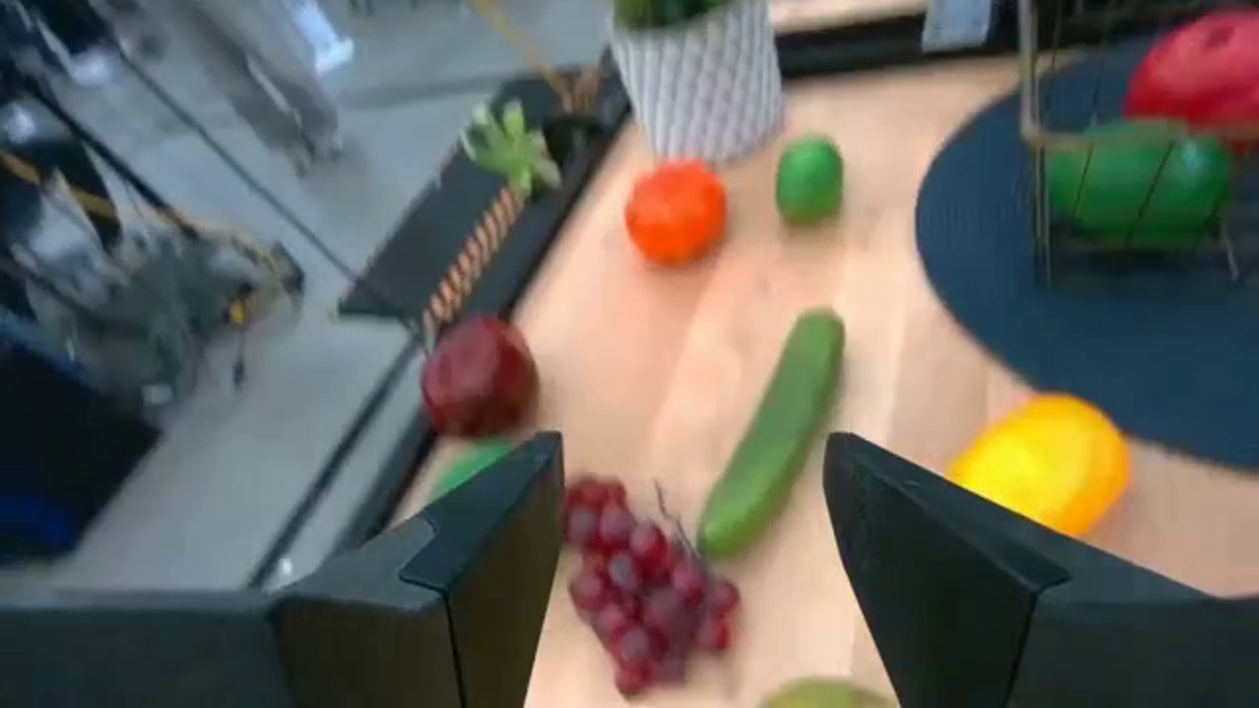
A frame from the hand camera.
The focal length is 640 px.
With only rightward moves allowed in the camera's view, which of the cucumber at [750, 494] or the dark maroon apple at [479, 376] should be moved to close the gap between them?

the dark maroon apple

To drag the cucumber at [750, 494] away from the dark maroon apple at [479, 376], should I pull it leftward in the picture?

no

